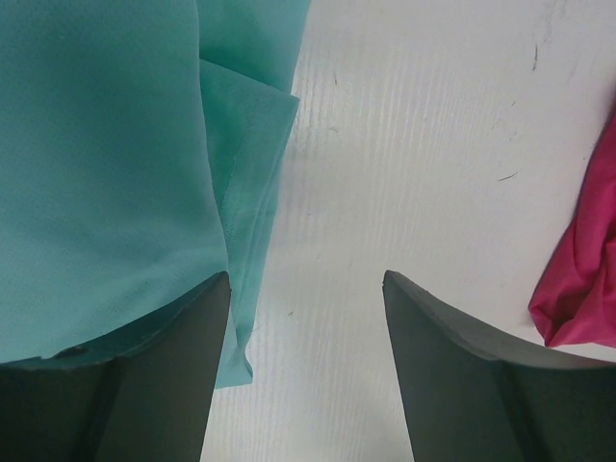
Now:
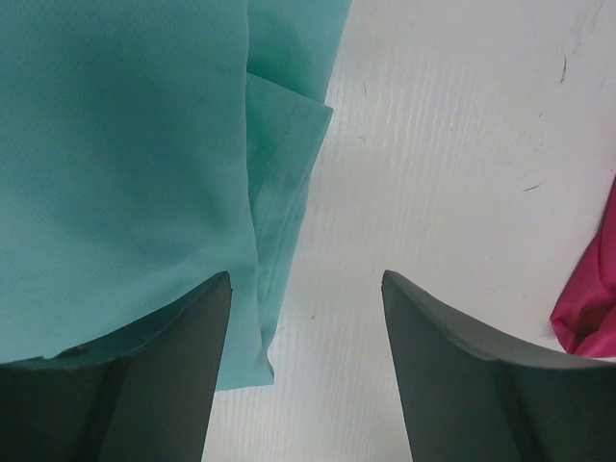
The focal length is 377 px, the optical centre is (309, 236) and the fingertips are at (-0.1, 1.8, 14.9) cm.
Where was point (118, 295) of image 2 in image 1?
[78, 300]
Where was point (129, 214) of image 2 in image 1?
[85, 214]
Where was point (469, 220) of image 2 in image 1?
[446, 211]
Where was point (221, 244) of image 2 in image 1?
[188, 243]
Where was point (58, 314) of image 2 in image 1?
[13, 321]
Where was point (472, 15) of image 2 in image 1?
[442, 3]
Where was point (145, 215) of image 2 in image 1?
[103, 214]
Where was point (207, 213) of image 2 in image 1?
[170, 210]
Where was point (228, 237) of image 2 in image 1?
[194, 235]
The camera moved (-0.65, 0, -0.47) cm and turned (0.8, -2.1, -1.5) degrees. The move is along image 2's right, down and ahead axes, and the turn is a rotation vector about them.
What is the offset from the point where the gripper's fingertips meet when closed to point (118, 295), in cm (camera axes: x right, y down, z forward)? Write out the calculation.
In image 1: (78, 300)
Lens distortion: small
With the camera's turn undone = (78, 300) rotated by (-0.8, 2.1, 1.5) degrees = (94, 298)
Disparity in x = 94 - 118 = -24 px
Pixels from centre = 94 - 309 = -215 px
Depth = (focal length * move right - pixels from centre * move ahead) / disparity = (377 * (-0.65) - (-215) * (-0.47)) / (-24) = (-245.05 - 101.05) / (-24) = -346.1 / (-24) = 14.4 cm
Right of the camera = (x - centre x) * depth / focal length = (118 - 309) * 14.4 / 377 = -7.3 cm
Down from the camera = (y - centre y) * depth / focal length = (295 - 236) * 14.4 / 377 = 2.3 cm
From the fingertips = (right, down, depth) - fingertips = (-7.3, 2.3, 14.4) - (-0.1, 1.8, 14.9) = (-7.2, 0.5, -0.5) cm
Would closing now pinch that exact spot? no
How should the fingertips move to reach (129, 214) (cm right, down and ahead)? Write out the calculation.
In image 1: (85, 214)
Lens distortion: small
With the camera's turn undone = (85, 214) rotated by (-0.8, 2.1, 1.5) degrees = (104, 214)
Disparity in x = 104 - 129 = -25 px
Pixels from centre = 104 - 309 = -205 px
Depth = (focal length * move right - pixels from centre * move ahead) / disparity = (377 * (-0.65) - (-205) * (-0.47)) / (-25) = (-245.05 - 96.35) / (-25) = -341.4 / (-25) = 13.7 cm
Right of the camera = (x - centre x) * depth / focal length = (129 - 309) * 13.7 / 377 = -6.5 cm
Down from the camera = (y - centre y) * depth / focal length = (214 - 236) * 13.7 / 377 = -0.8 cm
From the fingertips = (right, down, depth) - fingertips = (-6.5, -0.8, 13.7) - (-0.1, 1.8, 14.9) = (-6.4, -2.6, -1.2) cm
Would closing now pinch that exact spot? no
